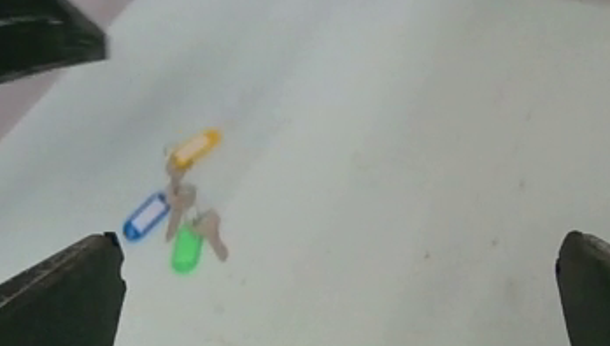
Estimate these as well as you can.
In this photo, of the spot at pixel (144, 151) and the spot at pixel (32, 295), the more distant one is the spot at pixel (144, 151).
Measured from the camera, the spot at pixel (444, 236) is 52.8 centimeters away.
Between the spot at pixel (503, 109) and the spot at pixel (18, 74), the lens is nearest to the spot at pixel (18, 74).
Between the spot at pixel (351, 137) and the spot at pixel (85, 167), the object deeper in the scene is the spot at pixel (85, 167).
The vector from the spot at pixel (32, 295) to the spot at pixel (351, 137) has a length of 51.5 centimeters.
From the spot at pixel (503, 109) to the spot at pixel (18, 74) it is 38.1 centimeters.
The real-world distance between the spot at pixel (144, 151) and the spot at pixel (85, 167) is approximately 6.1 centimeters.
